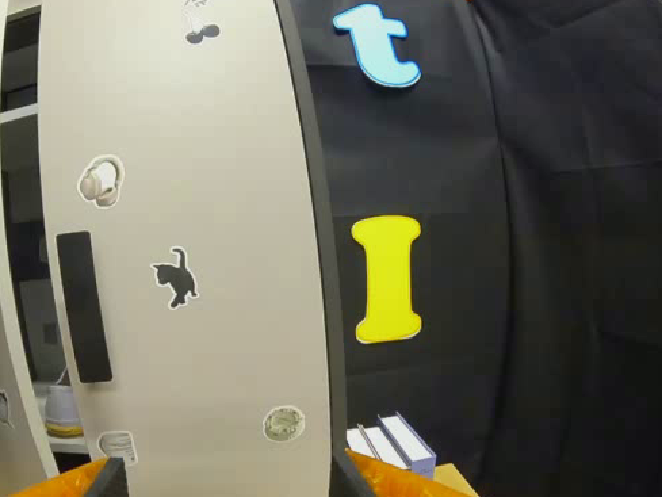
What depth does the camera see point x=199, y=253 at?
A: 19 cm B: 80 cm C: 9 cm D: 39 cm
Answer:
D
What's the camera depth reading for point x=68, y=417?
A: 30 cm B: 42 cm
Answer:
B
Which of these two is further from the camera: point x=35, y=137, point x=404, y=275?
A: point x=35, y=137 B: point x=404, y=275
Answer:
B
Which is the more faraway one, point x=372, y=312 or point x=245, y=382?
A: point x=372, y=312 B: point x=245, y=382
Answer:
A
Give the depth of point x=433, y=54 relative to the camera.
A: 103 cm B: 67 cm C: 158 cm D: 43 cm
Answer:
A
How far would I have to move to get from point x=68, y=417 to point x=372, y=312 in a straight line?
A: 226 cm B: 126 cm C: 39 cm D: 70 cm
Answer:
D
